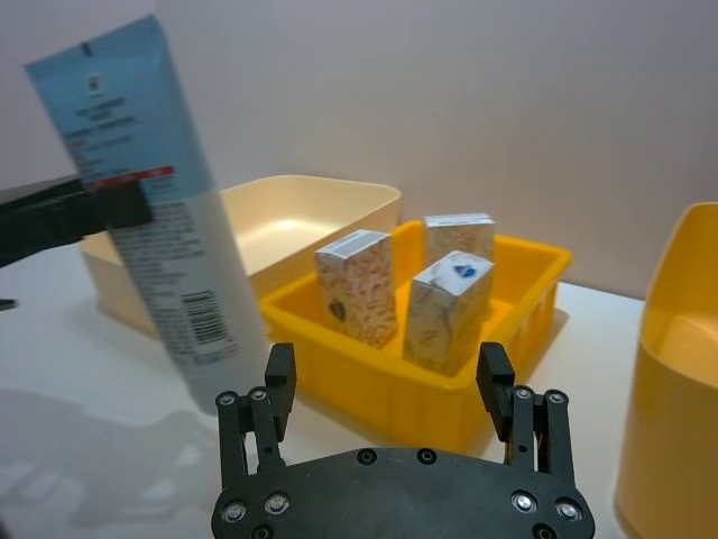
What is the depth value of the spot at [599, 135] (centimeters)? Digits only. 43
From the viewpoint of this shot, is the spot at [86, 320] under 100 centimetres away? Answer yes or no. Yes
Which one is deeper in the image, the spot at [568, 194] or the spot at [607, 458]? spot at [568, 194]
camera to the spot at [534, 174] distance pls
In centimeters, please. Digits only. 49
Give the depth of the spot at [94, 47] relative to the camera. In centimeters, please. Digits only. 16
